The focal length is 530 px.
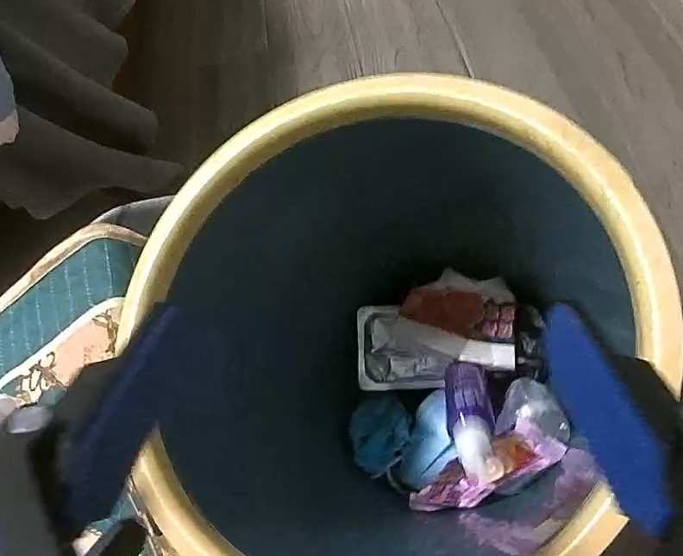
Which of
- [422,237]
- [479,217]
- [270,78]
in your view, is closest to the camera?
[479,217]

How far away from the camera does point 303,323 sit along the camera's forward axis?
391 millimetres

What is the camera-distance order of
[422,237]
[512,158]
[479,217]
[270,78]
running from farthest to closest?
[270,78]
[422,237]
[479,217]
[512,158]

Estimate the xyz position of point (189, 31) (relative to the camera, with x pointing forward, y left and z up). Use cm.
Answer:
(77.1, 25.5, 39.1)

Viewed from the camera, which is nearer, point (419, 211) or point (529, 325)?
point (419, 211)

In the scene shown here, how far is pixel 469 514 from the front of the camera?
35.8 cm

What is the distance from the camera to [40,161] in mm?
492

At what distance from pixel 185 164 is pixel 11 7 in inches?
12.07

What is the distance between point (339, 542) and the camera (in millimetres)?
282

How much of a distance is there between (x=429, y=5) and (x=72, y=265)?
1.713 ft

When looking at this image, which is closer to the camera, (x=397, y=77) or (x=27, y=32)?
(x=397, y=77)

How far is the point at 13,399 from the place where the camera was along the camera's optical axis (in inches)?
12.67

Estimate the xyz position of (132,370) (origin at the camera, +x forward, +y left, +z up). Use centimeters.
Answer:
(9.6, 4.0, -1.9)

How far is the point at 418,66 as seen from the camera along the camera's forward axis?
57.7cm

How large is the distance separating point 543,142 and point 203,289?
19.5 cm

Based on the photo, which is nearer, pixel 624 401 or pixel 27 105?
pixel 624 401

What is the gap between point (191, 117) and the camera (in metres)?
0.693

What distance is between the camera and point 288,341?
37.9 cm

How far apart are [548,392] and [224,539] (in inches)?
9.70

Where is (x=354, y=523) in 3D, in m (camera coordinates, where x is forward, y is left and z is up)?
(0.322, -0.006, -0.162)

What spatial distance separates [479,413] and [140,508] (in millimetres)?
222

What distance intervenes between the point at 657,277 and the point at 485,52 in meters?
0.456

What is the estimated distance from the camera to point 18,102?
450 millimetres
